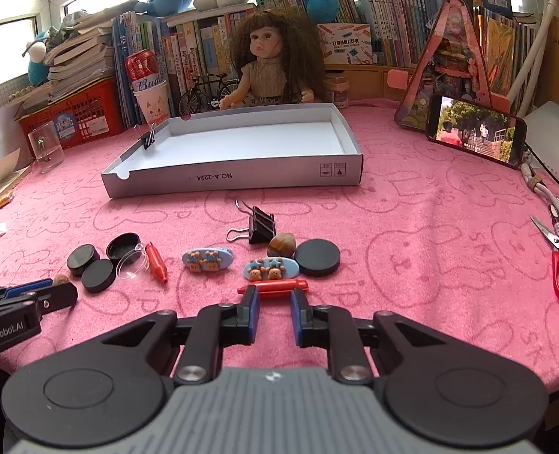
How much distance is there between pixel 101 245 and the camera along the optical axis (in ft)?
0.782

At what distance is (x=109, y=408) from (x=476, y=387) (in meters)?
0.077

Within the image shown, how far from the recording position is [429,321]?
5.99 inches

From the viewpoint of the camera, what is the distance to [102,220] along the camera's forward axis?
0.273m

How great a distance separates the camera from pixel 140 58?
0.455 meters

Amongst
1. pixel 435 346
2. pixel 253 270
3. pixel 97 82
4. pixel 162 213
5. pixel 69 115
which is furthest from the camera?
pixel 69 115

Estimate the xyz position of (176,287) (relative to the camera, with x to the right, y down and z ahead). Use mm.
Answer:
(-76, 44, 193)

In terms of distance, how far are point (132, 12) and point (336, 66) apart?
500 millimetres

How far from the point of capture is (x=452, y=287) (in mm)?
171

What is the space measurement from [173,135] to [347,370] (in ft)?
1.676

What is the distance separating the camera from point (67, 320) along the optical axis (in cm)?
16.7

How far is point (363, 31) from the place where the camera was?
48.3 centimetres

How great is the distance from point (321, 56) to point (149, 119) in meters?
0.392

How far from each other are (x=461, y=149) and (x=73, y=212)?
566 mm

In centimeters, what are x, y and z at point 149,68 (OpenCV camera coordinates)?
(-27.3, -33.6, 47.5)

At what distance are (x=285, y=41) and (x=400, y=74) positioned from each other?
0.216 m

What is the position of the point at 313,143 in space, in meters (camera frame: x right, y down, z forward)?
(0.049, -0.119, 0.383)

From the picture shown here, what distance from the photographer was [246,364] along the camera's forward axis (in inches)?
5.73

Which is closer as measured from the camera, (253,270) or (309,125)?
(253,270)

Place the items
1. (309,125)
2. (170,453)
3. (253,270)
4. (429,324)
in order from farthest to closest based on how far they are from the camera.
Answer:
(309,125)
(253,270)
(429,324)
(170,453)

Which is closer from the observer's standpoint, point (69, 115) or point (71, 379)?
point (71, 379)

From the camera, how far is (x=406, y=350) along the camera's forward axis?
6.3 cm

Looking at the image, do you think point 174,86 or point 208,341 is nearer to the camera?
point 208,341
